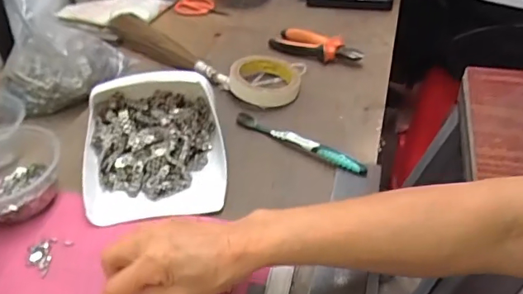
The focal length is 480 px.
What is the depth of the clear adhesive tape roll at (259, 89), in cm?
68.6
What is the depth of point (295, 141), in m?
0.58
